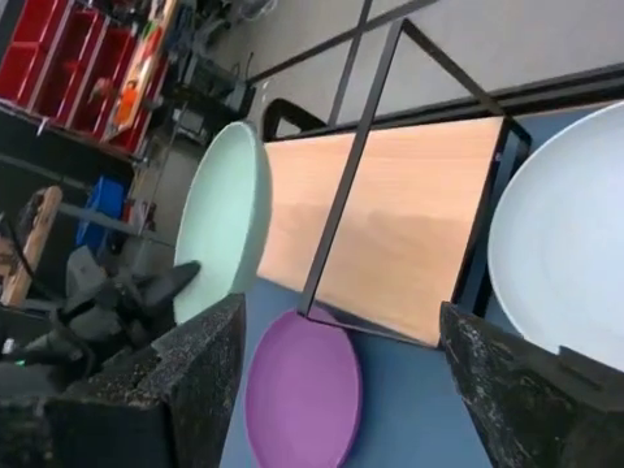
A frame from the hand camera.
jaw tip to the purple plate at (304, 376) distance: 40.3 cm
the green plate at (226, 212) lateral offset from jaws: 8.5 cm left
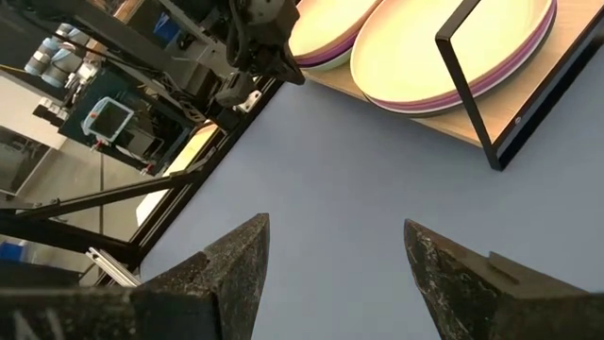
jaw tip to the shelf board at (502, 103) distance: 25.9 cm
